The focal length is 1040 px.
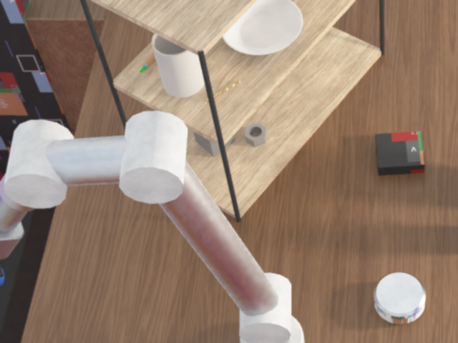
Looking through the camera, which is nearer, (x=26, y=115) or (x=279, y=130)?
(x=279, y=130)

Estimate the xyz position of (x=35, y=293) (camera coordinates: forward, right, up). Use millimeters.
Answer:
(1863, -346, -218)

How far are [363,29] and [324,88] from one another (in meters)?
0.18

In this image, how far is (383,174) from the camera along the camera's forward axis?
190.9cm

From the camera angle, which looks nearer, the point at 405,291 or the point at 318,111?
the point at 405,291

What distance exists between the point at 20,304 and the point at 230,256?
1401 millimetres

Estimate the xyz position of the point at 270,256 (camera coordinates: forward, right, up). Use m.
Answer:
(1.844, 0.073, -0.151)

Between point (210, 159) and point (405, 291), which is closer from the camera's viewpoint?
point (405, 291)

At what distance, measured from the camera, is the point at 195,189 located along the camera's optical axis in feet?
4.42

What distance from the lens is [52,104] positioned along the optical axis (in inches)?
113.86

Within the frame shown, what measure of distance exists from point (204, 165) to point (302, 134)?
195 millimetres

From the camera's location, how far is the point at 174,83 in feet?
5.73

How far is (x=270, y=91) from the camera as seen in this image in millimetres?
1763

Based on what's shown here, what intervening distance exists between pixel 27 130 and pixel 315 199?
2.286 ft

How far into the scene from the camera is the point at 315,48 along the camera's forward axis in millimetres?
2098

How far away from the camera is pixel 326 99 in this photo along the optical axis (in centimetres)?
201.8

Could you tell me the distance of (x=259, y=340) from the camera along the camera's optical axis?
1.63m
